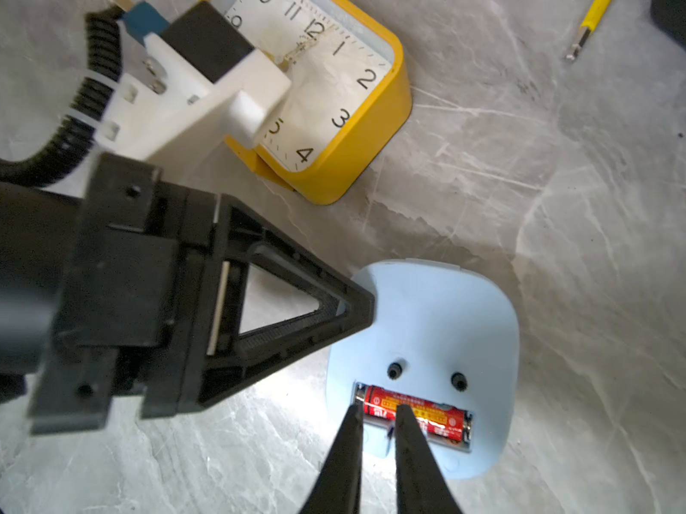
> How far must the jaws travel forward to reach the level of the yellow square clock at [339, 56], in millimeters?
148
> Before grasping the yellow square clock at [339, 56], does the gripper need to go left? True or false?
True.
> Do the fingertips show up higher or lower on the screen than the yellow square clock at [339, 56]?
Lower.
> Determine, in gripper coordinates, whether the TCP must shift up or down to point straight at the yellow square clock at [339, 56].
up
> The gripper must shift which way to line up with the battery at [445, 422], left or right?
right
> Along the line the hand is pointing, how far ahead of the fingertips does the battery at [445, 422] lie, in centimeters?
2.4
